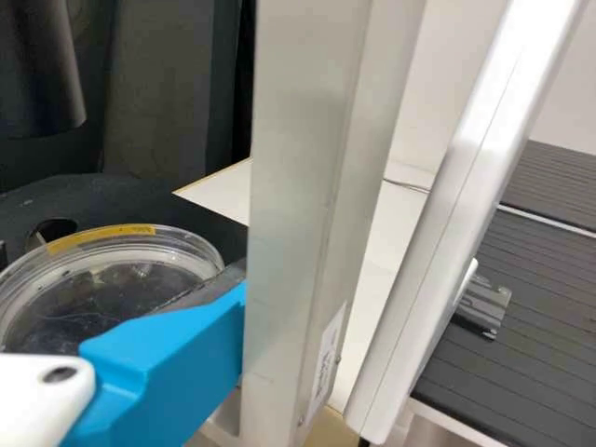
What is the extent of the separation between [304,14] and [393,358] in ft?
0.406

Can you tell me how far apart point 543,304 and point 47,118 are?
0.938ft

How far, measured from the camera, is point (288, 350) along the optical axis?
0.120m

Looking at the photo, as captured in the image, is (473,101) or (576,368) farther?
(576,368)

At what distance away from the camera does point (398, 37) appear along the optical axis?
89 millimetres

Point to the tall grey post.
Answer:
(303,214)

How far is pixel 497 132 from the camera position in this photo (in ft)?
0.414

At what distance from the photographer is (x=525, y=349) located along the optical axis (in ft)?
0.752

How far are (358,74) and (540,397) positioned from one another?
0.646ft

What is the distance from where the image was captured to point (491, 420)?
18.7cm

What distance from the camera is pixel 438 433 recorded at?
20.1cm

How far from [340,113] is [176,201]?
214 mm

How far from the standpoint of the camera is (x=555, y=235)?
0.350 meters

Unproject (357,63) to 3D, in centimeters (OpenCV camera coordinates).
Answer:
(1.1, -2.9, 7.7)

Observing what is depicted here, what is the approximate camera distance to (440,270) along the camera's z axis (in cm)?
14.2

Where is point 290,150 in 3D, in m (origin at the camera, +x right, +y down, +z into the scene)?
(-0.002, -0.016, 0.090)

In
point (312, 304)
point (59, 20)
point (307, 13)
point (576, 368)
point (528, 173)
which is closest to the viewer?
point (307, 13)

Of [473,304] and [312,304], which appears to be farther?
[473,304]
